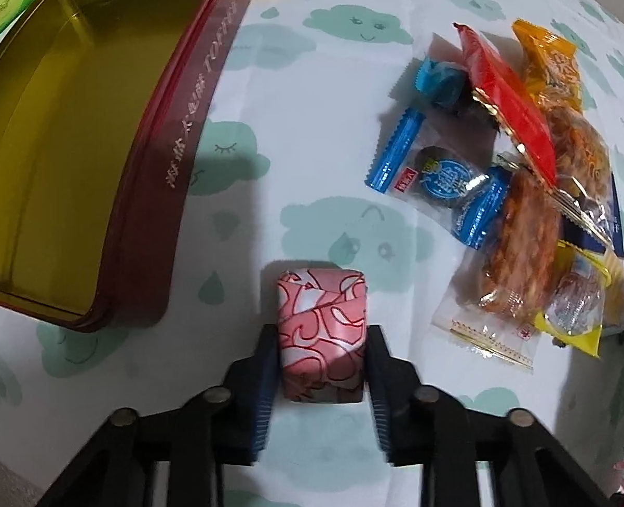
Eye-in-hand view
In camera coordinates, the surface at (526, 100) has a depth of 11.3 centimetres.
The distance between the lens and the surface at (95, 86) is 15.0 centimetres.
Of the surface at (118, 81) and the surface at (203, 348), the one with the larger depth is the surface at (118, 81).
